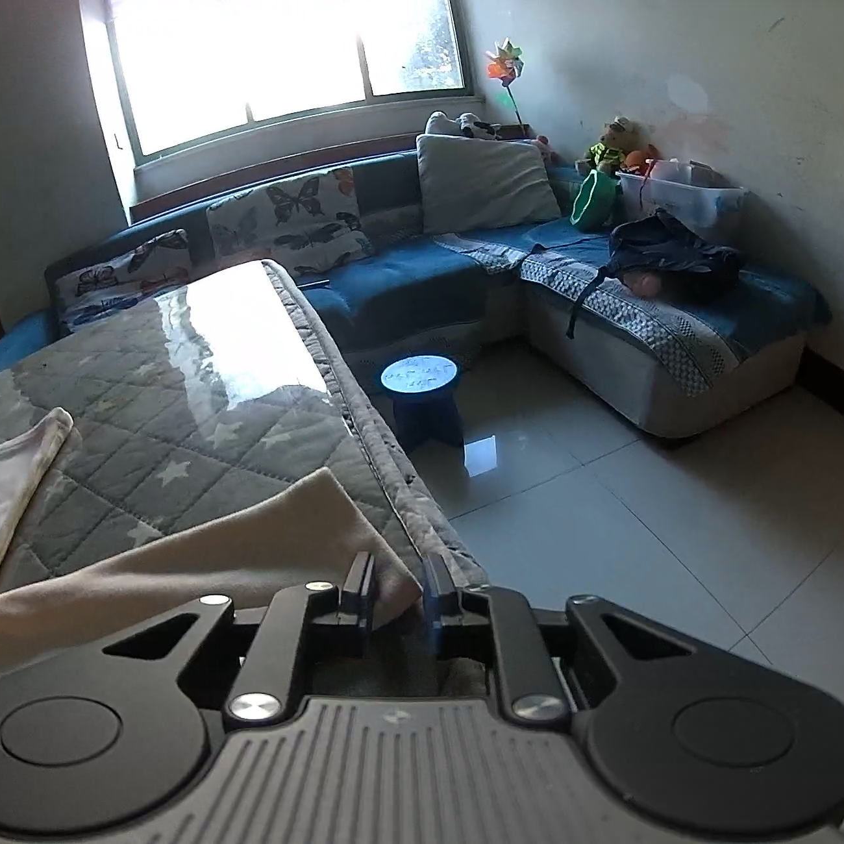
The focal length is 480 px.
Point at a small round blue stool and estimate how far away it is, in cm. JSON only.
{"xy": [421, 390], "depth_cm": 118.0}
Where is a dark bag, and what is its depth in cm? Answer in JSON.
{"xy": [676, 257], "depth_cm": 104.5}
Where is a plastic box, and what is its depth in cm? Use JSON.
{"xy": [689, 192], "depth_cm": 115.7}
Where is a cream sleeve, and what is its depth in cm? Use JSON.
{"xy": [241, 552], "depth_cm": 16.6}
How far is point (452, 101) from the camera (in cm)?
234.0
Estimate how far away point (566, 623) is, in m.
0.083
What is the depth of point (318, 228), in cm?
175.3
